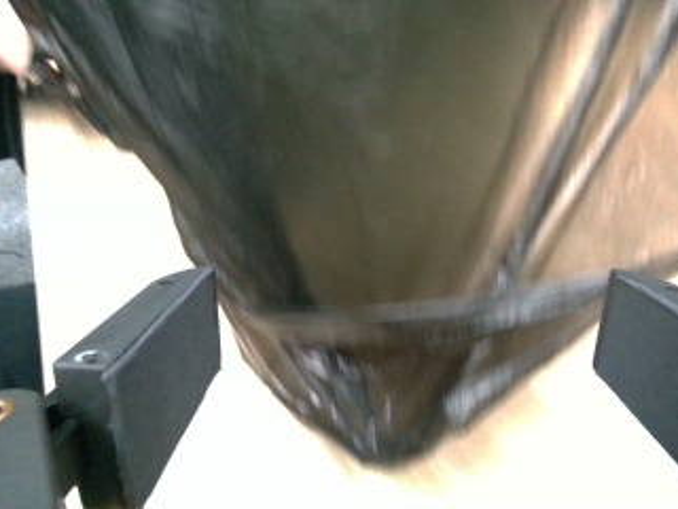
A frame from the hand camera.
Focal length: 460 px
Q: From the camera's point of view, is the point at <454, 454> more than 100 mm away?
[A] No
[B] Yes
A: B
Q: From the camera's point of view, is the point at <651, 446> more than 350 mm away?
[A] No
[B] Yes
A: A
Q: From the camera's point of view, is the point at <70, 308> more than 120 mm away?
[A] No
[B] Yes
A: B
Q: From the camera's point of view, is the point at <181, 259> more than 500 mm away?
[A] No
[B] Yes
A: A
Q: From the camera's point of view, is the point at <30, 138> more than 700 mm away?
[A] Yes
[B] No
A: B
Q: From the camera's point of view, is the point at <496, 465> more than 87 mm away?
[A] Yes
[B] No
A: A
